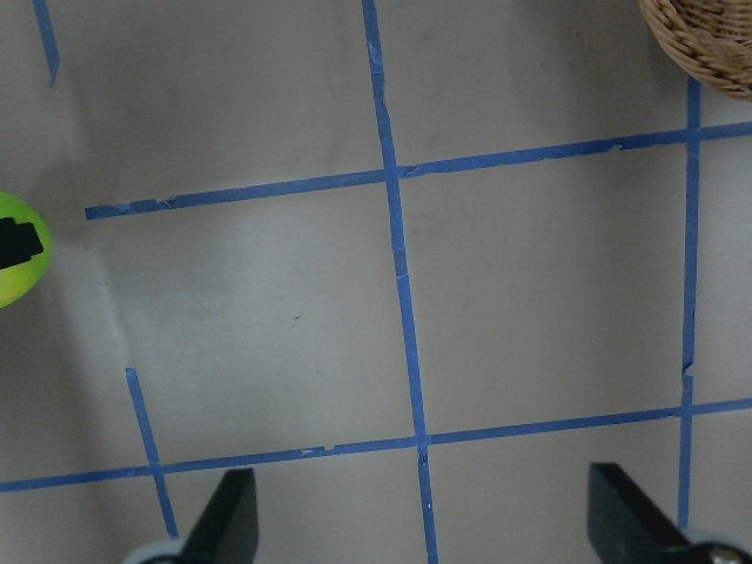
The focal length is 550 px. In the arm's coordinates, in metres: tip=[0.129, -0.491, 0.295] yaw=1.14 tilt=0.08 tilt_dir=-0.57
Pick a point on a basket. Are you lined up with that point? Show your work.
Basket: pixel (711, 22)
Where the gripper would land: (397, 281)
Offset right in the picture ≈ 0.228 m
Offset up in the picture ≈ 0.189 m
Picture right, in the arm's axes = (cos(yaw), sin(yaw)) = (cos(1.14), sin(1.14)) = (0.418, 0.909)
Picture up, in the arm's axes = (-sin(yaw), cos(yaw)) = (-0.909, 0.418)
Move = offset right × picture right + offset up × picture up = 0.228 × (0.418, 0.909) + 0.189 × (-0.909, 0.418) = (-0.076, 0.286) m
New position = tip + move = (0.129, -0.491) + (-0.076, 0.286) = (0.053, -0.205) m
Length of the move = √((-0.076)² + 0.286²) = 0.296 m
Lined up (within 0.02 m)? 0.296 ≥ 0.02, so no
